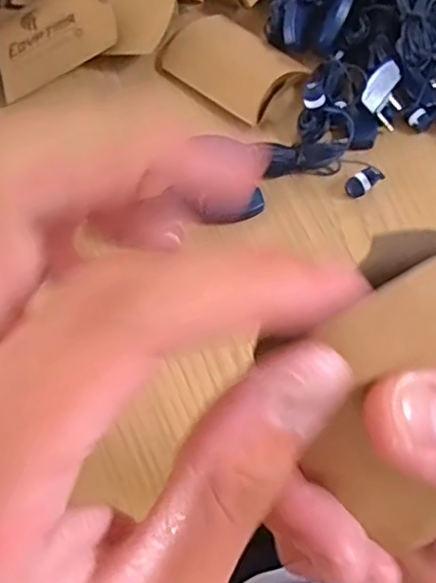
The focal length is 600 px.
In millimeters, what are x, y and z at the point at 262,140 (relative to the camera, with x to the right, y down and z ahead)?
(28, -92, 368)

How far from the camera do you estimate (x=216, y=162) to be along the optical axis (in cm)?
36.1

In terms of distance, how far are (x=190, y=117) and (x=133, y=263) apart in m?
0.30

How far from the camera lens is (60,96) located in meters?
0.40

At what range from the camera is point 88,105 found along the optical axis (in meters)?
0.39

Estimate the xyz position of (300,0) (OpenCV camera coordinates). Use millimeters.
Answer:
(52, -181, 379)

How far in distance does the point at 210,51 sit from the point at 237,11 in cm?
3.8

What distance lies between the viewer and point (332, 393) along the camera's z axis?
10.5 cm

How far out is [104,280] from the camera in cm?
9.3

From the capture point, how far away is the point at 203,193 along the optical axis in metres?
0.35

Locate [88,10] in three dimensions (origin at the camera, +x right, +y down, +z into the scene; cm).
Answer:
(-8.0, -17.4, 38.6)

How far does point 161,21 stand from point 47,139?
0.10 metres

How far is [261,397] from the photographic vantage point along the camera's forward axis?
0.330 ft

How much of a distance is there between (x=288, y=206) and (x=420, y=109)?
0.11 meters

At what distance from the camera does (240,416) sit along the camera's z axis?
3.97 inches

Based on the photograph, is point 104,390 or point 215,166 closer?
point 104,390

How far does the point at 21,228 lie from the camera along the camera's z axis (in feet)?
0.32

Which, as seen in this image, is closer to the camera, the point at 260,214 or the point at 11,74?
the point at 260,214

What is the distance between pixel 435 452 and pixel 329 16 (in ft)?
1.10

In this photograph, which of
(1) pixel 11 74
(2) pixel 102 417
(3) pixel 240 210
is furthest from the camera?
(1) pixel 11 74

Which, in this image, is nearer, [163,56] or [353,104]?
[353,104]

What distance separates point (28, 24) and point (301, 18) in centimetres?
17.3

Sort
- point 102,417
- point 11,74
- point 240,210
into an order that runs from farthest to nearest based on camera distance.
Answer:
point 11,74, point 240,210, point 102,417
